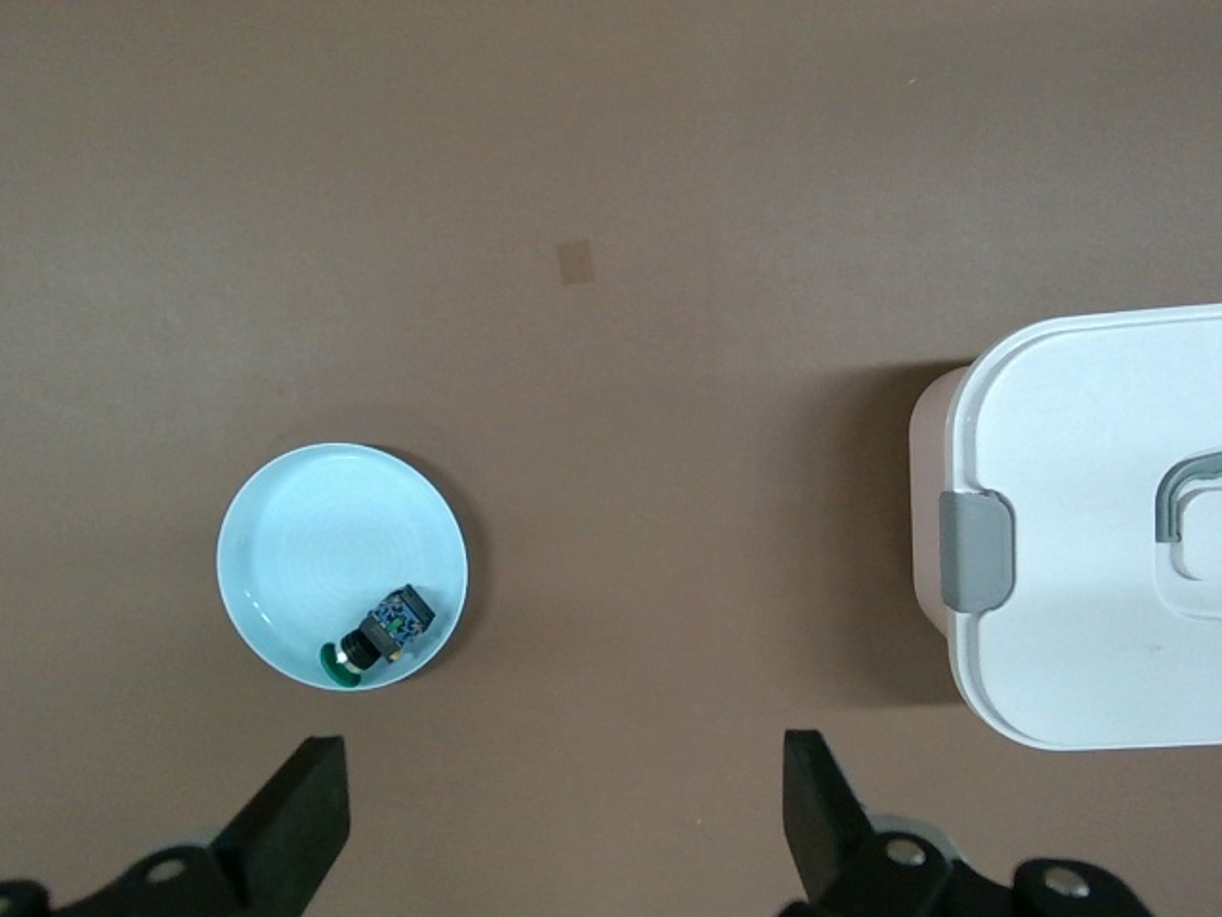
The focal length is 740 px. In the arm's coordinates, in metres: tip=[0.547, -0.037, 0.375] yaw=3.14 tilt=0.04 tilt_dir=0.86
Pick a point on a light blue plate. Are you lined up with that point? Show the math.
Light blue plate: at (337, 524)
Where the gripper would land: (618, 488)
Error right in the image ≈ -0.210 m
Error up in the image ≈ -0.023 m
Image right, in the arm's axes = (cos(yaw), sin(yaw)) = (cos(3.14), sin(3.14)) = (-1.000, 0.002)
Image up, in the arm's axes = (-sin(yaw), cos(yaw)) = (-0.002, -1.000)
Move = error right × image right + error up × image up = -0.210 × (-1.000, 0.002) + (-0.023) × (-0.002, -1.000) = (0.210, 0.023) m
New position = tip + move = (0.547, -0.037) + (0.210, 0.023) = (0.757, -0.014) m
Distance to move = √(0.210² + 0.023²) = 0.211 m
Lined up (within 0.02 m)? 0.211 ≥ 0.02, so no
